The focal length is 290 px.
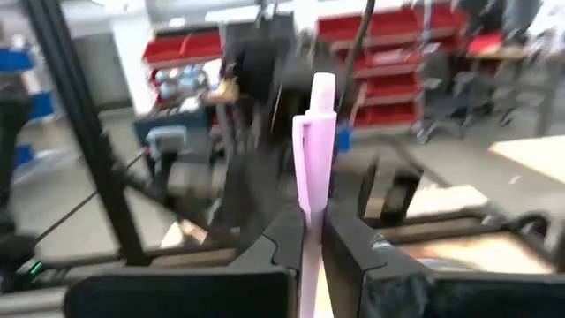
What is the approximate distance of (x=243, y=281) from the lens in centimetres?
3.4

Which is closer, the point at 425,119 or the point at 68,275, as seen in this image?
the point at 68,275

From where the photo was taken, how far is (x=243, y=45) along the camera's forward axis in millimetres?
229

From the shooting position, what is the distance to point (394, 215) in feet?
0.74

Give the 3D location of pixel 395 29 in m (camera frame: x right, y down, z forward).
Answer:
(1.228, -1.444, 3.125)

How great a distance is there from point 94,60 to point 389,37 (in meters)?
4.62

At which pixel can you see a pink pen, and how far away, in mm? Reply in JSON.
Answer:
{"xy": [315, 150], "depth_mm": 91}

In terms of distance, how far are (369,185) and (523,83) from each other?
3.81 m

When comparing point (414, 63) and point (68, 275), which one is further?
point (414, 63)

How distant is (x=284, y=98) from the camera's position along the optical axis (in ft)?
0.63

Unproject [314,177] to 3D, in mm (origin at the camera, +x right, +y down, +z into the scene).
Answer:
(10, 6, 93)

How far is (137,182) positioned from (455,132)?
12.878 ft

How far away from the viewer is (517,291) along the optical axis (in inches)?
1.33

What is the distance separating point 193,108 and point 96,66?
361.1 cm

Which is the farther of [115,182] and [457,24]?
[457,24]

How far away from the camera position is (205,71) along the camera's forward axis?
92.74 inches

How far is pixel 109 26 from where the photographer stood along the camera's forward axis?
4.56 meters

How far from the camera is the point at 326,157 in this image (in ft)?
0.30
